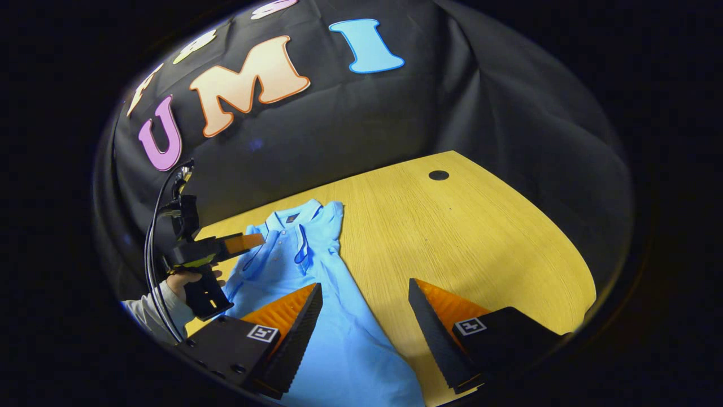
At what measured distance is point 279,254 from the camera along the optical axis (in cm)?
34.9

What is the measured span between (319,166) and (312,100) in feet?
0.745

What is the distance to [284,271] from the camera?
1.007 ft

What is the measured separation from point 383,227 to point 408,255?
0.089 metres

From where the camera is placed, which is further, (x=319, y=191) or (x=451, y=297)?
(x=319, y=191)

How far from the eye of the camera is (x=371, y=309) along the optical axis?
21.9cm

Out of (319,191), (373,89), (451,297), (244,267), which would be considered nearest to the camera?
(451,297)

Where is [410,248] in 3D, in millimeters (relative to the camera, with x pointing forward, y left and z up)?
(293, -83, -78)

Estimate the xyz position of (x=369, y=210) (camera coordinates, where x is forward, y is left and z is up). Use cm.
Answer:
(40.6, -1.7, -0.6)

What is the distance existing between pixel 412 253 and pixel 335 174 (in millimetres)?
376

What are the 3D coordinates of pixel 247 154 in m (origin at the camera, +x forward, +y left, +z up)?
(0.437, 0.341, 0.183)

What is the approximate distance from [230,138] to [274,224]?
0.324 metres

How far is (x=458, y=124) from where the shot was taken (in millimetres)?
516

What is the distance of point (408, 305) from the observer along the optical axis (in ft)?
0.693

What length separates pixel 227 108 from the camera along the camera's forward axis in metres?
0.322

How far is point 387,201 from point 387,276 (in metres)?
0.209

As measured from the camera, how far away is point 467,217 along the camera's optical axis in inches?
12.16

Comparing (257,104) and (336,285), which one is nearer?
(336,285)

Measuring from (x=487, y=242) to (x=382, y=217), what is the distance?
8.56 inches

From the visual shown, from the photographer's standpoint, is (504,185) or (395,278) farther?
(504,185)

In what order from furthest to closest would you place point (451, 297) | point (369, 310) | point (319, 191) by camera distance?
1. point (319, 191)
2. point (369, 310)
3. point (451, 297)

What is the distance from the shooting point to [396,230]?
1.096 feet

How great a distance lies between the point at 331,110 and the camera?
42.0 cm
